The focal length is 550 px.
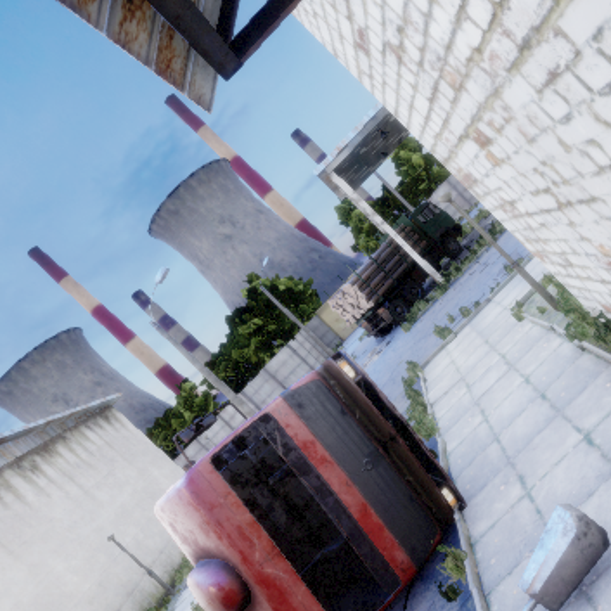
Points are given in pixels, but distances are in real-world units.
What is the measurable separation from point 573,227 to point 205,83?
451 cm

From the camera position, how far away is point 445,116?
20.2 feet

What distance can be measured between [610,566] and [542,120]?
3916mm

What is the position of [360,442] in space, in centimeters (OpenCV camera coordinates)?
(80, 184, 745)

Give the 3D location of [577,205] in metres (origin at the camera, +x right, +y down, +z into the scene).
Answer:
(2.57, -0.95, 4.89)

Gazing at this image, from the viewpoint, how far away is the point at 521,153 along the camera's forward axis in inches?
197

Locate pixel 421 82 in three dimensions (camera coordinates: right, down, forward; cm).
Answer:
(129, -242, 585)

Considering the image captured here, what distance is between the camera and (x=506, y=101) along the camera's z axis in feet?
14.2

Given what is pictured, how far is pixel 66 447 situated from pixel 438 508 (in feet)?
71.6

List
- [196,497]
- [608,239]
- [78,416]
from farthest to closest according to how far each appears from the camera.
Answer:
[78,416]
[196,497]
[608,239]

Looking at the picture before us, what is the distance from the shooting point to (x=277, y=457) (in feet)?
26.4

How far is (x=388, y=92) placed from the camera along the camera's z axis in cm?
752

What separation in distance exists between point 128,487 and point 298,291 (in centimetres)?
3125

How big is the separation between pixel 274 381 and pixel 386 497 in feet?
130

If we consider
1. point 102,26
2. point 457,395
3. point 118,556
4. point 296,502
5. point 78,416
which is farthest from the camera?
point 78,416

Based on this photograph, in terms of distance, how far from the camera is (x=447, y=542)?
24.4 feet

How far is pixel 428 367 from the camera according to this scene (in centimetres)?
1625

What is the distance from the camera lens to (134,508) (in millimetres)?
25525

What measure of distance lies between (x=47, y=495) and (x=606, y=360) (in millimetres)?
21710

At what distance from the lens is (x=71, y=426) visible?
27.0 metres

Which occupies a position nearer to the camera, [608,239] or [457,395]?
[608,239]

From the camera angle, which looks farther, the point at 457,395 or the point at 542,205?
the point at 457,395

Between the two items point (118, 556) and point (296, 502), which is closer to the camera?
point (296, 502)
